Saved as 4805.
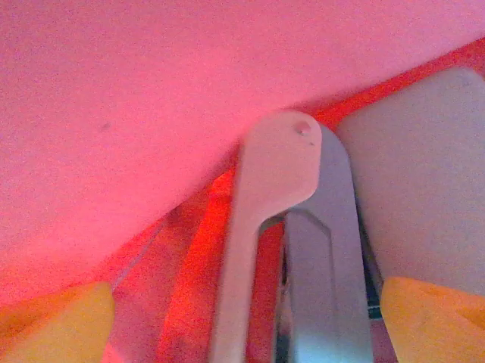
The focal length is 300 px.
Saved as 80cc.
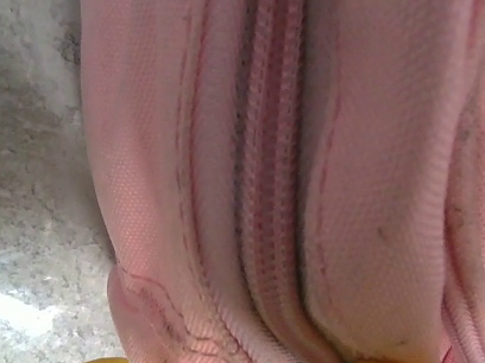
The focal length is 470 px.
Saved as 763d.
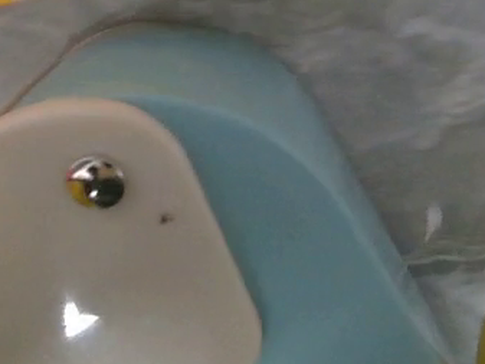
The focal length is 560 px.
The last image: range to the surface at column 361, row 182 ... 10.0 cm.
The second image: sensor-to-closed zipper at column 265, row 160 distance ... 7.9 cm.
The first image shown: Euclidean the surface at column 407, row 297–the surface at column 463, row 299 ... 1.4 cm.
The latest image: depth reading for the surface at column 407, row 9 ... 8.5 cm.
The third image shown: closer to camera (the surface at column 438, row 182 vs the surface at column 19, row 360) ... The surface at column 19, row 360.
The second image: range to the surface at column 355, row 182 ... 7.3 cm.
